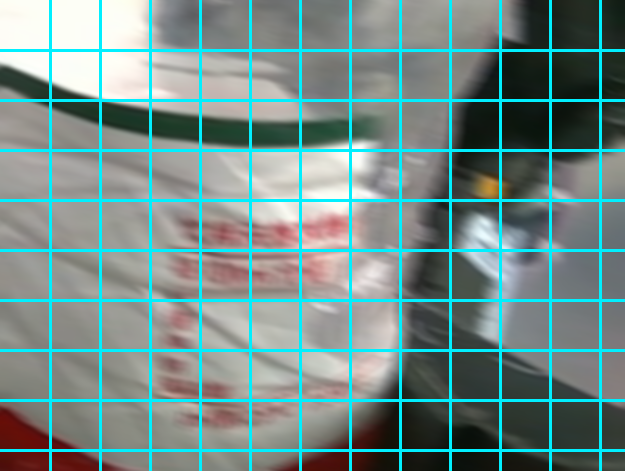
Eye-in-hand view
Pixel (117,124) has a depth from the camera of 7 centimetres.
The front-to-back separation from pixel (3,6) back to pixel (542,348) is 53 centimetres.
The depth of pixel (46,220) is 7 centimetres.
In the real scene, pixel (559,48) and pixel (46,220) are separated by 42 centimetres, point to point.
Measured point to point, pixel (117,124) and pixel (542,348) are 55 centimetres apart.
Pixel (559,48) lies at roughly 46 centimetres from the camera.
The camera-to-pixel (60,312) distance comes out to 8 centimetres.
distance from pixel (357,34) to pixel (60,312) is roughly 3 centimetres
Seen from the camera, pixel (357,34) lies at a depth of 7 centimetres.
